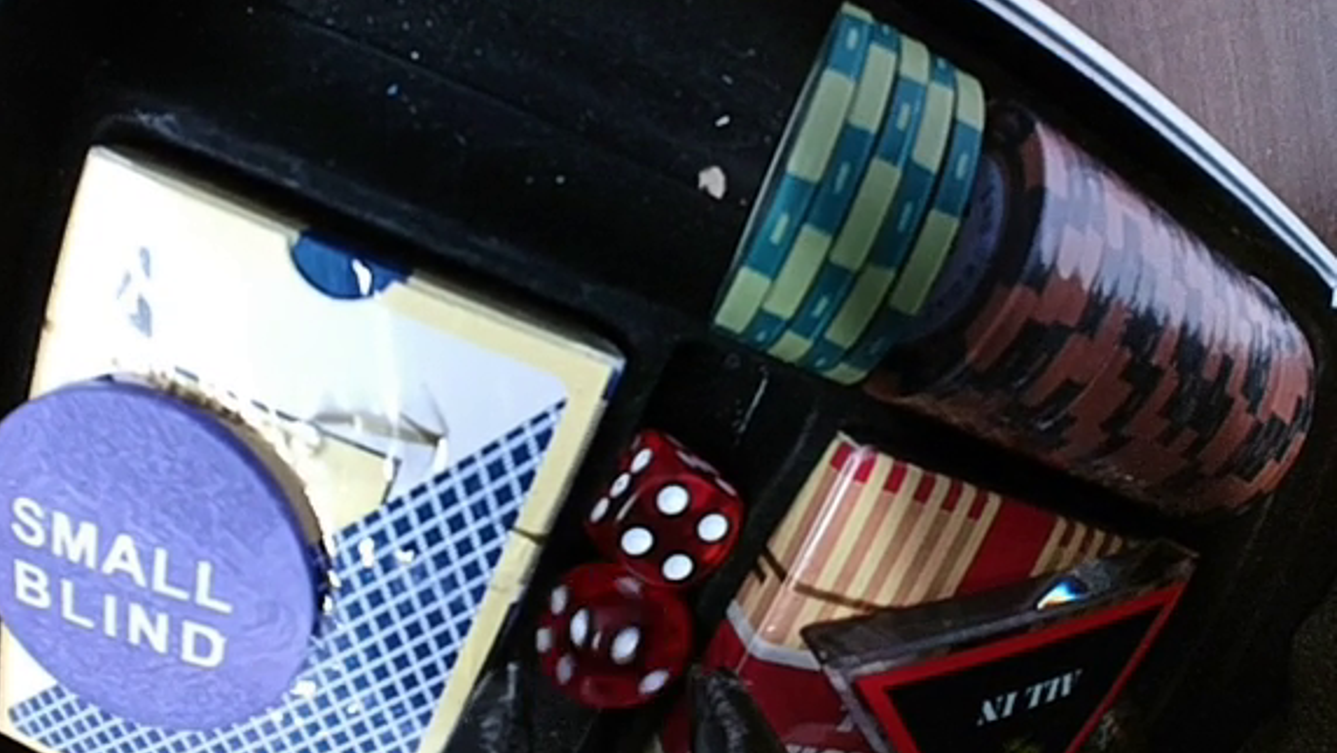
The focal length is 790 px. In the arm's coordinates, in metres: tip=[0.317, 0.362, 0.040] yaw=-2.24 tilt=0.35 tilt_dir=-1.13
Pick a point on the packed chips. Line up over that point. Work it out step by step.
Packed chips: pixel (1151, 342)
Where the gripper would land: (611, 694)
Offset right in the image: about 0.060 m
Offset up in the image: about 0.047 m
Image right, in the arm's axes = (cos(yaw), sin(yaw)) = (cos(-2.24), sin(-2.24)) = (-0.620, -0.784)
Image up, in the arm's axes = (-sin(yaw), cos(yaw)) = (0.784, -0.620)
Move = offset right * image right + offset up * image up = 0.060 * (-0.620, -0.784) + 0.047 * (0.784, -0.620) = (0.000, -0.076) m
Goal = tip + move = (0.317, 0.362) + (0.000, -0.076) = (0.317, 0.286) m
Distance to move = sqrt(0.000^2 + (-0.076)^2) = 0.076 m
Already lined up (within 0.02 m)? 0.076 >= 0.02, so no
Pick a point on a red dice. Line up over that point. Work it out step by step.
Red dice: pixel (660, 513)
Where the gripper would land: (611, 694)
Offset right in the image: about 0.007 m
Offset up in the image: about 0.026 m
Image right, in the arm's axes = (cos(yaw), sin(yaw)) = (cos(-2.24), sin(-2.24)) = (-0.620, -0.784)
Image up, in the arm's axes = (-sin(yaw), cos(yaw)) = (0.784, -0.620)
Move = offset right * image right + offset up * image up = 0.007 * (-0.620, -0.784) + 0.026 * (0.784, -0.620) = (0.016, -0.022) m
Goal = tip + move = (0.317, 0.362) + (0.016, -0.022) = (0.333, 0.340) m
Distance to move = sqrt(0.016^2 + (-0.022)^2) = 0.027 m
Already lined up (within 0.02 m)? 0.027 >= 0.02, so no
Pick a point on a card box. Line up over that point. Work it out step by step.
Card box: pixel (473, 494)
Where the gripper would land: (611, 694)
Offset right in the image: about -0.016 m
Offset up in the image: about 0.031 m
Image right, in the arm's axes = (cos(yaw), sin(yaw)) = (cos(-2.24), sin(-2.24)) = (-0.620, -0.784)
Image up, in the arm's axes = (-sin(yaw), cos(yaw)) = (0.784, -0.620)
Move = offset right * image right + offset up * image up = -0.016 * (-0.620, -0.784) + 0.031 * (0.784, -0.620) = (0.034, -0.007) m
Goal = tip + move = (0.317, 0.362) + (0.034, -0.007) = (0.351, 0.355) m
Distance to move = sqrt(0.034^2 + (-0.007)^2) = 0.035 m
Already lined up (within 0.02 m)? 0.035 >= 0.02, so no
